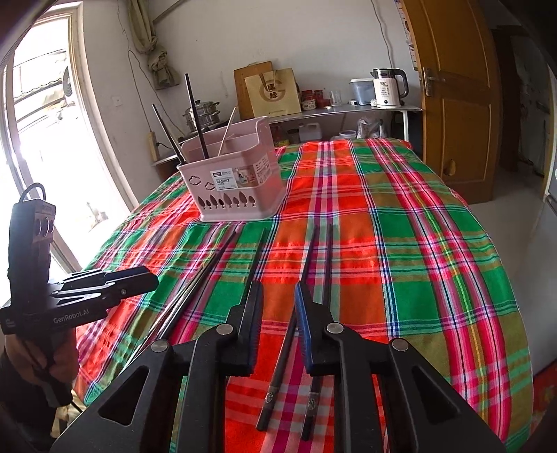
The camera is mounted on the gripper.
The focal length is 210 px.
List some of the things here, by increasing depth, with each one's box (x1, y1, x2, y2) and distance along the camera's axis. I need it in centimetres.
1. black chopstick: [301, 223, 333, 440], 12.2 cm
2. black chopstick: [240, 228, 267, 304], 28.4 cm
3. pink plastic basket: [178, 117, 285, 222], 29.4 cm
4. electric kettle: [370, 68, 409, 108], 86.6 cm
5. clear plastic container: [350, 78, 376, 105], 105.9 cm
6. beige paper bag: [245, 68, 301, 117], 115.2 cm
7. stainless steel pot: [183, 100, 220, 132], 127.3 cm
8. clear plastic container: [339, 130, 357, 139], 135.9 cm
9. clear plastic container: [298, 123, 322, 143], 139.7 cm
10. wooden cutting board: [234, 61, 273, 120], 142.8 cm

